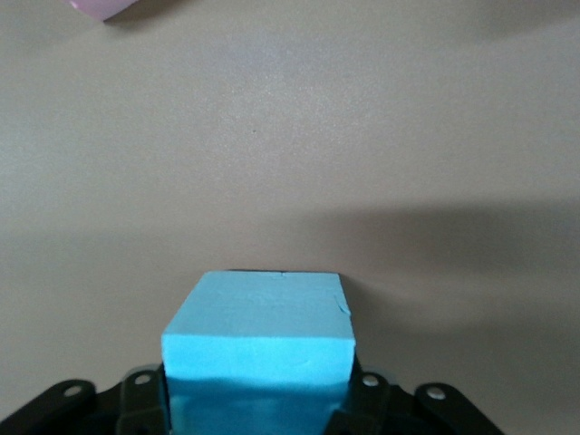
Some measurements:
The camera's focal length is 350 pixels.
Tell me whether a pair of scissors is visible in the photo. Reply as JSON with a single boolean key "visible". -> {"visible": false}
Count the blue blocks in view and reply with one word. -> One
Guess how far the point at [290, 136] is from the lens. -> 0.172 m
What depth would a depth sensor at the camera report for point [348, 278]? -> 0.175 m
What's the as-the-crow-flies distance from the point at [290, 136] to point [469, 225]? -> 0.093 m
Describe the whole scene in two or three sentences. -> A black gripper at the bottom of the view holds a light blue block above or against a plain, greyish surface. Soft shadows fall across the surface on the right. Part of a pinkish-purple object shows at the top left edge.
